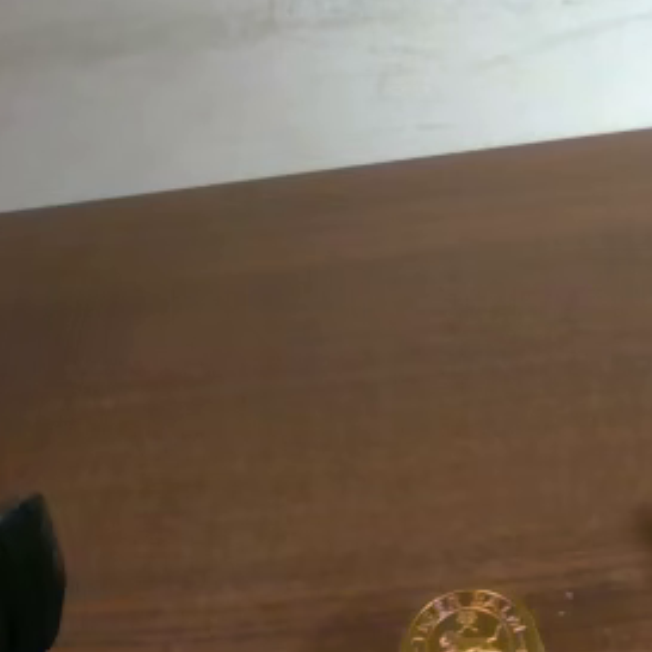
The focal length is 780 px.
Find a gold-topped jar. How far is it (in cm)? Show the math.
Pixel: (474, 636)
Opposite edges: (404, 637), (538, 637)
Size in pixels = 538 − 404 = 134 px
Physical size ≈ 3.6 cm
Distance = focal length × physical size / size in pixels = 780 × 3.6 / 134 = 21.0 cm
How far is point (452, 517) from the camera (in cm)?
31.0
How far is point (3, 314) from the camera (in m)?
0.506
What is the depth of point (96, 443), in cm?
38.0
